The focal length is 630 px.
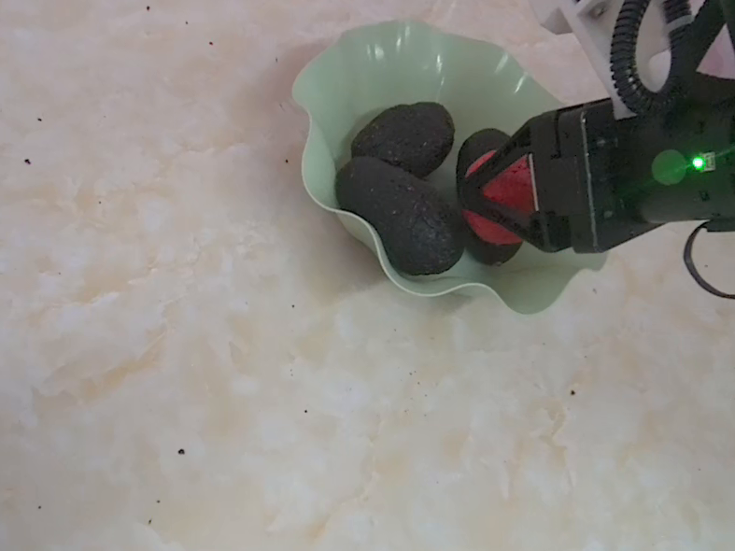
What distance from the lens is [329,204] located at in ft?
1.283

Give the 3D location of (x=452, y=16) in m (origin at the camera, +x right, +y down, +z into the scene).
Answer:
(0.074, -0.225, 0.622)

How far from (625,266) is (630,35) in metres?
0.259

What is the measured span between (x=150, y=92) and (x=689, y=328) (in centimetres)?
43.8

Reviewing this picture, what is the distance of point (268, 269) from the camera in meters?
0.401

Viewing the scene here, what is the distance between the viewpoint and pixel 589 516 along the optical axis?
0.394 meters

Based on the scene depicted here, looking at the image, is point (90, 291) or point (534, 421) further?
point (534, 421)

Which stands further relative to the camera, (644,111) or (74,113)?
(74,113)

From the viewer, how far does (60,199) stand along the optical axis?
0.373 m

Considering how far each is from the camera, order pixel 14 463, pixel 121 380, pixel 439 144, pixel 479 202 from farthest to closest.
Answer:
pixel 439 144 > pixel 479 202 > pixel 121 380 > pixel 14 463

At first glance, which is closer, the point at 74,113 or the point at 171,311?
the point at 171,311

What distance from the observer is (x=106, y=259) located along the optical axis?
0.364m

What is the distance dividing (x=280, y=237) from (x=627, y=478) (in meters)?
0.269

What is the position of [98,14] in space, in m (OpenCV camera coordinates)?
(-0.204, -0.181, 0.465)

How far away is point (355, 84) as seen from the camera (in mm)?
456

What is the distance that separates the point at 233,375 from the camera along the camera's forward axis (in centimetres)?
35.5

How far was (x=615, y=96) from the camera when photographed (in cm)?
32.2

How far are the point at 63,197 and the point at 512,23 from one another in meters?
0.464

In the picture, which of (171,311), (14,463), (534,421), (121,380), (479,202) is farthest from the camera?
(534,421)

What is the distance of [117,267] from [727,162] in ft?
1.026

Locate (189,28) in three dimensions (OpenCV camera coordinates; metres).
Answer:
(-0.142, -0.178, 0.490)

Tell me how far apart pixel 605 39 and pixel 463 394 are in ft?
0.661

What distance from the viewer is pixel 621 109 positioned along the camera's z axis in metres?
0.322
